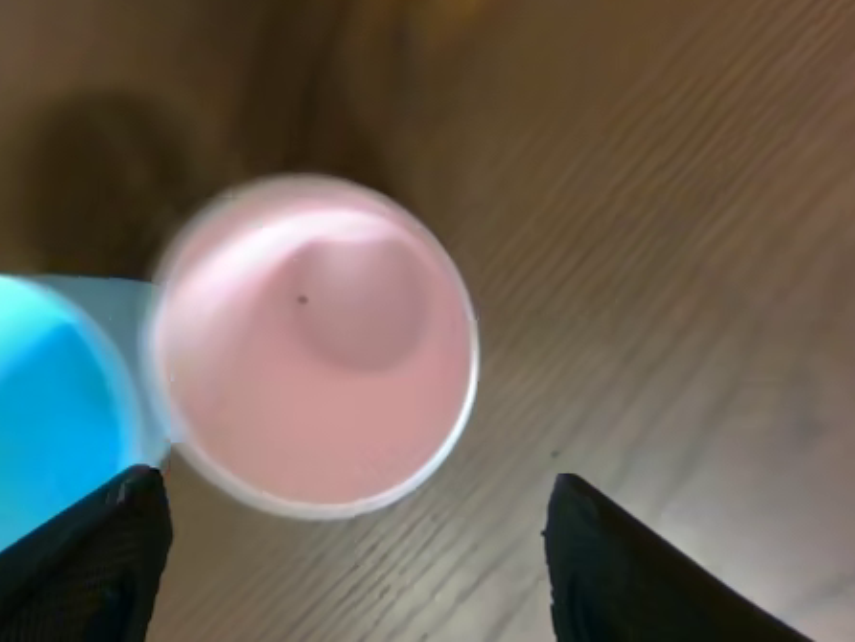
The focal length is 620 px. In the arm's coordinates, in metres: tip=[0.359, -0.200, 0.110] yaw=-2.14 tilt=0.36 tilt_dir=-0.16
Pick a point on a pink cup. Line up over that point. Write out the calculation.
Pink cup: pixel (315, 343)
Going straight down, the gripper lands at: (399, 370)
Error right in the image ~ -0.028 m
Error up in the image ~ 0.007 m
Image right, in the arm's axes = (cos(yaw), sin(yaw)) = (cos(-2.14), sin(-2.14)) = (-0.539, -0.842)
Image up, in the arm's axes = (-sin(yaw), cos(yaw)) = (0.842, -0.539)
Move = error right * image right + error up * image up = -0.028 * (-0.539, -0.842) + 0.007 * (0.842, -0.539) = (0.021, 0.020) m
Goal = tip + move = (0.359, -0.200) + (0.021, 0.020) = (0.380, -0.180) m
Distance to move = sqrt(0.021**2 + 0.020**2) = 0.029 m
Lined up before moving (within 0.02 m)? 0.029 >= 0.02, so no
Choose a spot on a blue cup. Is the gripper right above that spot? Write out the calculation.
Blue cup: pixel (2, 412)
Going straight down, the gripper lands at: (399, 370)
Error right in the image ~ -0.108 m
Error up in the image ~ -0.007 m
Image right, in the arm's axes = (cos(yaw), sin(yaw)) = (cos(-2.14), sin(-2.14)) = (-0.539, -0.842)
Image up, in the arm's axes = (-sin(yaw), cos(yaw)) = (0.842, -0.539)
Move = error right * image right + error up * image up = -0.108 * (-0.539, -0.842) + (-0.007) * (0.842, -0.539) = (0.052, 0.095) m
Goal = tip + move = (0.359, -0.200) + (0.052, 0.095) = (0.411, -0.105) m
Distance to move = sqrt(0.052**2 + 0.095**2) = 0.108 m
Lined up (within 0.02 m)? 0.108 >= 0.02, so no
